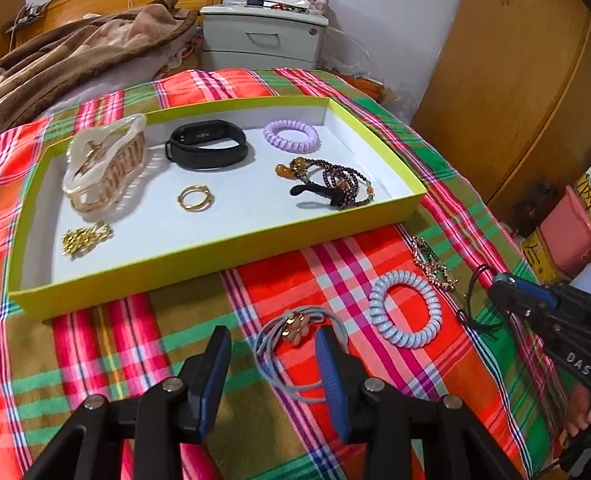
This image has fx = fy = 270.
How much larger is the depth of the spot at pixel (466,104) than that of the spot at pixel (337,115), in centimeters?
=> 57.4
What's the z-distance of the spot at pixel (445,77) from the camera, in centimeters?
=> 95.7
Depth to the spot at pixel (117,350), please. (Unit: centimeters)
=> 10.9
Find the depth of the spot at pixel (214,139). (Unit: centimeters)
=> 22.1
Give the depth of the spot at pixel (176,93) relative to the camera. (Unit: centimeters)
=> 26.4
